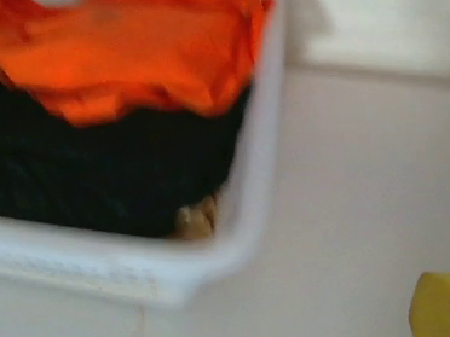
Operator: How much farther forward along the tool axis is the orange t-shirt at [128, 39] than the fingertips? Give it in cm.
Robot: The along-axis distance from the fingertips to the orange t-shirt works out to 24.3 centimetres.
Operator: How far off is the white basket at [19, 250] from whoever took this picture? Give it in cm.
Robot: The distance from the camera to the white basket is 20.8 centimetres.
Operator: How far to go forward till I'm level with the black garment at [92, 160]? Give it in cm.
Robot: Counting only the direction the gripper points, the black garment is ahead of the jaw tips by 18.5 centimetres.
Operator: so is the white basket left of the tool tip or what
(Y/N)
Robot: Y
Operator: lateral offset of the black garment from the end effector's fingertips. Give it in cm.
Robot: The side-to-side move that centers the gripper on the black garment is 4.8 centimetres left.
